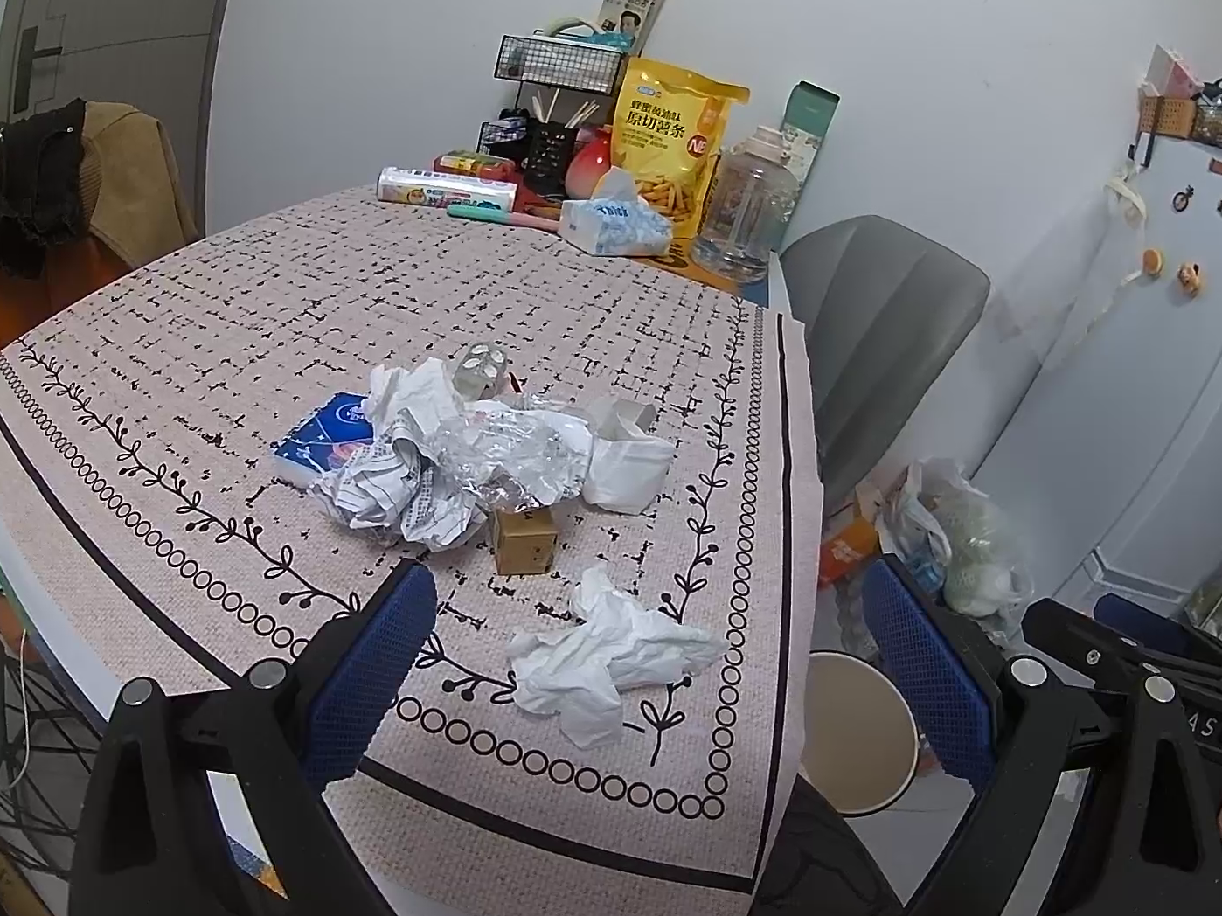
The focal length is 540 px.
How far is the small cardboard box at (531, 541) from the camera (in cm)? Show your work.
Real size ≈ 3.0 cm
Endpoints: (492, 544), (555, 540)
Size in the image = sqrt((555 - 492)^2 + (544 - 540)^2) = 63 px
Distance = focal length * real size / size in the image = 540 * 3.0 / 63 = 25.7 cm
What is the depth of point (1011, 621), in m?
0.855
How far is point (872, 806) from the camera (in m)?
0.466
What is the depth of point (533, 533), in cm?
23.8
